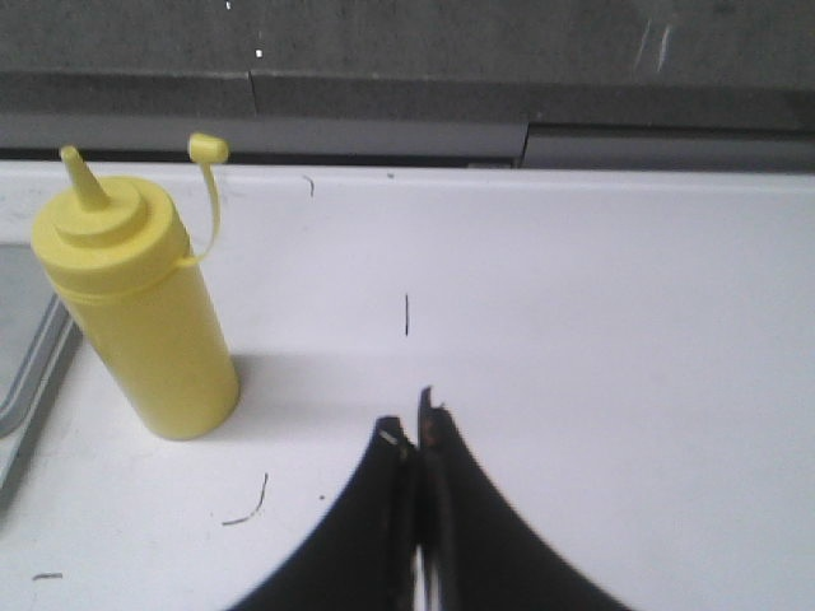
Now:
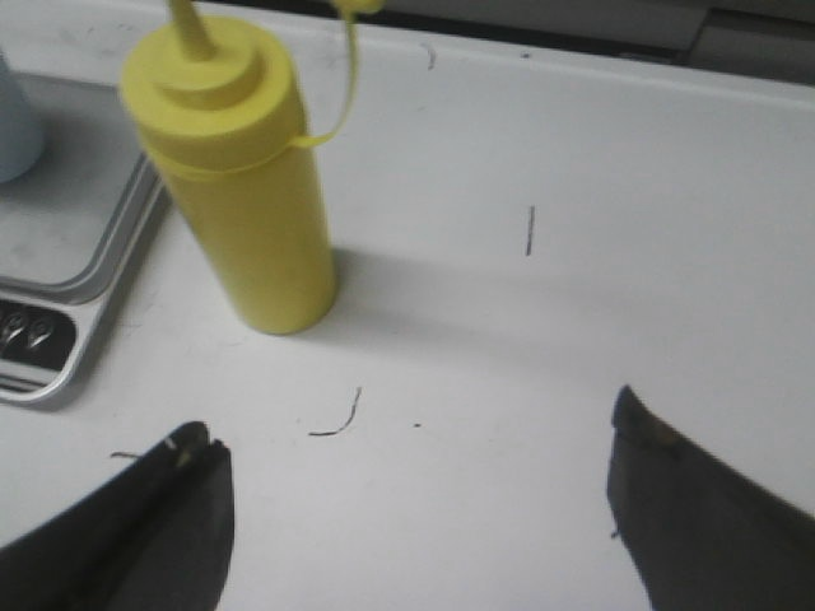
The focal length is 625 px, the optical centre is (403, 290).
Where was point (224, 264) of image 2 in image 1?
[130, 376]
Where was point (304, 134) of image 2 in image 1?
[188, 255]
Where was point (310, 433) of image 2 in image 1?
[223, 523]
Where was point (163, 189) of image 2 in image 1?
[74, 324]
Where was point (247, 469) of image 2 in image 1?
[167, 568]
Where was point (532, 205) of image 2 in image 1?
[406, 293]
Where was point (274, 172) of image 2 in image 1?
[164, 290]
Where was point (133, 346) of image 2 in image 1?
[50, 471]
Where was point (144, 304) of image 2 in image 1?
[59, 431]
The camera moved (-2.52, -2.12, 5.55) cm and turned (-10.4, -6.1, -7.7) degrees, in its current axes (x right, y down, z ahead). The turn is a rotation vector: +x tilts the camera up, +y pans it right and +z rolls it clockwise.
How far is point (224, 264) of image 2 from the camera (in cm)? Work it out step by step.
Same point in image 1: (130, 376)
Lens distortion: small
Without the rotation = (130, 376) rotated by (10.4, 6.1, 7.7) degrees = (206, 230)
Parallax in y = 230 - 264 = -34 px
Pixels from centre = 230 - 290 = -60 px
Depth = (focal length · move down - pixels from centre · move ahead) / parallax = (625 · (-2.12) - (-60) · 5.55) / (-34) = (-1325 - (-333)) / (-34) = -992 / (-34) = 29.2 cm
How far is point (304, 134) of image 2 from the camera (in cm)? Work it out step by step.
Same point in image 1: (188, 255)
Lens distortion: small
Without the rotation = (188, 255) rotated by (10.4, 6.1, 7.7) degrees = (269, 117)
Parallax in x = 269 - 304 = -35 px
Pixels from centre = 269 - 403 = -134 px
Depth = (focal length · move right - pixels from centre · move ahead) / parallax = (625 · (-2.52) - (-134) · 5.55) / (-35) = (-1575 - (-743.7)) / (-35) = -831.3 / (-35) = 23.8 cm
